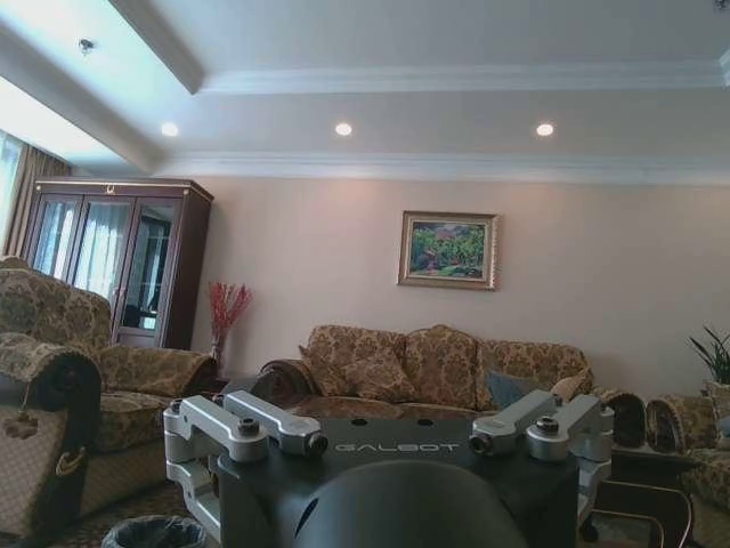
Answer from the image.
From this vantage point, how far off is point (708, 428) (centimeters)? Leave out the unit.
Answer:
206.5
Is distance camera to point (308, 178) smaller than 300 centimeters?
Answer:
nope
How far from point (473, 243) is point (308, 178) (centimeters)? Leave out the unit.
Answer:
158.0
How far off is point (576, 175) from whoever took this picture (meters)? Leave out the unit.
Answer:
3.668
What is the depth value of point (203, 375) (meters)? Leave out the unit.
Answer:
2.442
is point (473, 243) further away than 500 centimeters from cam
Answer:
nope
